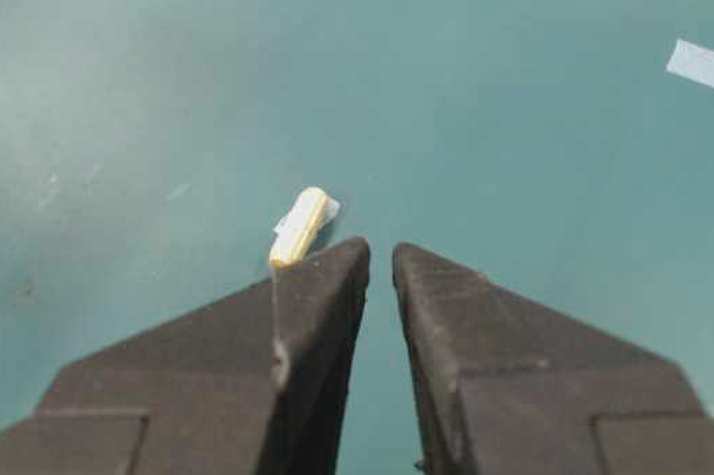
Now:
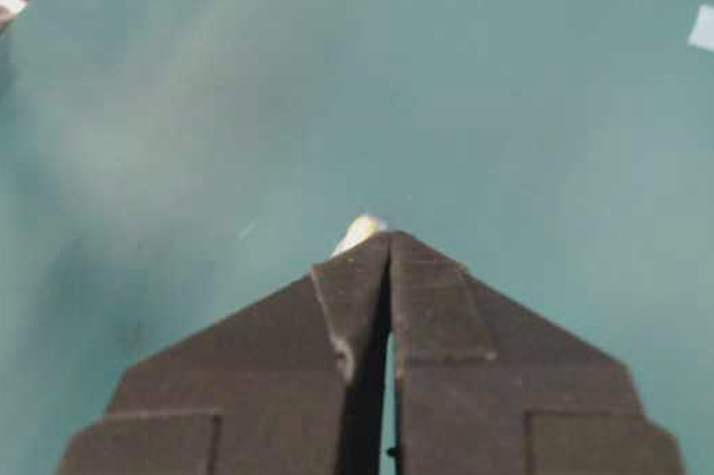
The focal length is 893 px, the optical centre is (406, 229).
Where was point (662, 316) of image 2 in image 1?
[649, 324]
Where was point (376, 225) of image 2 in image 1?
[326, 201]
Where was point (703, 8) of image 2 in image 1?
[681, 42]
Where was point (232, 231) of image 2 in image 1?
[161, 193]
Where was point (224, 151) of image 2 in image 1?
[163, 115]
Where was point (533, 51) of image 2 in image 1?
[506, 60]
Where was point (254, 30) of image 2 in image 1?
[211, 10]
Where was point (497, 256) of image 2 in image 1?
[464, 246]
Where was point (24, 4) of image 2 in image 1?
out of view
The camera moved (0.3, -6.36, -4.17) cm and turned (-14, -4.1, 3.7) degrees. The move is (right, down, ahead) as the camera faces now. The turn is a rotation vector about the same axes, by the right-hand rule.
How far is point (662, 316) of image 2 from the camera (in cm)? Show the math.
Same point in image 1: (649, 324)
Lens distortion: small
Without the rotation = (649, 324) rotated by (14, 4.1, -3.7) degrees = (720, 86)
Shift in y = 86 - 316 = -230 px
Pixels from centre = 86 - 229 = -143 px
Depth = (focal length · move down - pixels from centre · move ahead) / shift = (893 · (-6.36) - (-143) · (-4.17)) / (-230) = (-5679.48 - 596.31) / (-230) = -6275.79 / (-230) = 27.3 cm
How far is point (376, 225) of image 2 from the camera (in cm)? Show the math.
Same point in image 1: (326, 201)
Lens distortion: small
Without the rotation = (326, 201) rotated by (14, 4.1, -3.7) degrees = (380, -20)
Shift in y = -20 - 225 = -245 px
Pixels from centre = -20 - 229 = -249 px
Depth = (focal length · move down - pixels from centre · move ahead) / shift = (893 · (-6.36) - (-249) · (-4.17)) / (-245) = (-5679.48 - 1038.33) / (-245) = -6717.81 / (-245) = 27.4 cm
